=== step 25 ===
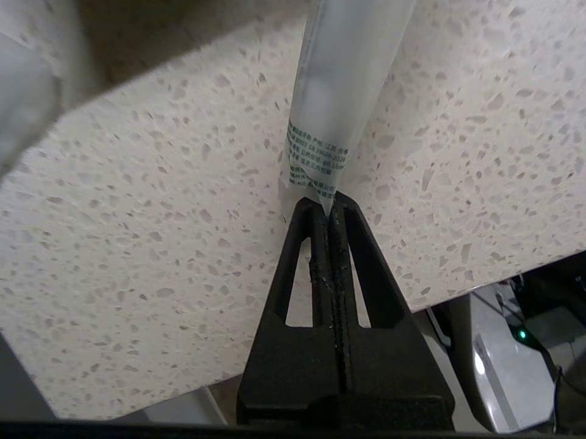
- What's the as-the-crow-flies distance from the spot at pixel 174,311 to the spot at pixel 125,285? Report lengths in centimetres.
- Roughly 2.2 cm in a straight line.
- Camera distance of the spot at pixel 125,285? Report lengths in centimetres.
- Maybe 15.9 cm.
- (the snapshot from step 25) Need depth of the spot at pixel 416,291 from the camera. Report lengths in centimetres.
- Maybe 15.3 cm.
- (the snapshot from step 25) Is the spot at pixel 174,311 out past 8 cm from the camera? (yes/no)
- Yes.
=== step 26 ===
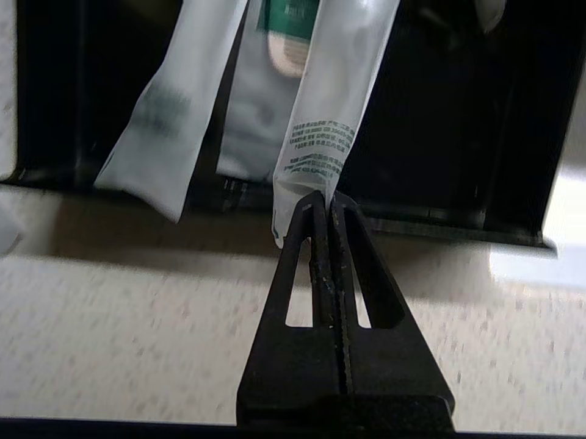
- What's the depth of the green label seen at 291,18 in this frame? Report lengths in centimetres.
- Somewhere near 16.9 cm.
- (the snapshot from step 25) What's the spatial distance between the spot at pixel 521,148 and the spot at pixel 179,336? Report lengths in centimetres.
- Straight line: 14.8 cm.
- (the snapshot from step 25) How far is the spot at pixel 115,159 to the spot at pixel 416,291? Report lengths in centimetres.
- Roughly 12.5 cm.
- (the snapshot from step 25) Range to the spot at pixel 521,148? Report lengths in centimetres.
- It's 13.8 cm away.
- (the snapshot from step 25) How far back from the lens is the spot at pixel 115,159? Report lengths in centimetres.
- Estimated at 14.7 cm.
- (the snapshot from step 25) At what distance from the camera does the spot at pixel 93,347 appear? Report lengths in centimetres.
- Somewhere near 16.7 cm.
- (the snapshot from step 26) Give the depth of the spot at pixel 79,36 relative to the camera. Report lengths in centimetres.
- I'd say 17.2 cm.
